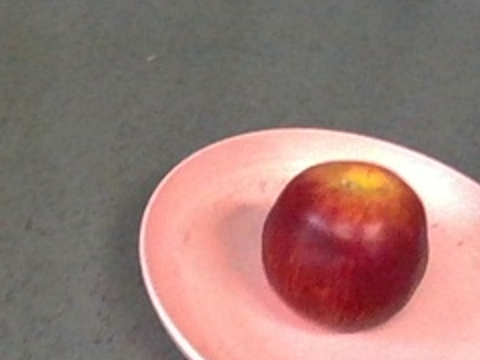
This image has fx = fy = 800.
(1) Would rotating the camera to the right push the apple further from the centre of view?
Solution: No
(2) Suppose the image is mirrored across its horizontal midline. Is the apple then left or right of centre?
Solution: Right
